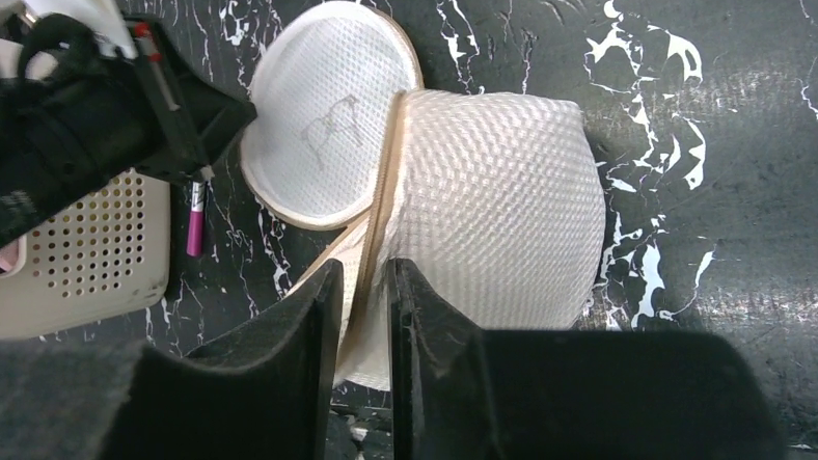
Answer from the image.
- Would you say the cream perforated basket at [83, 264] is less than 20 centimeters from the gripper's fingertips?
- no
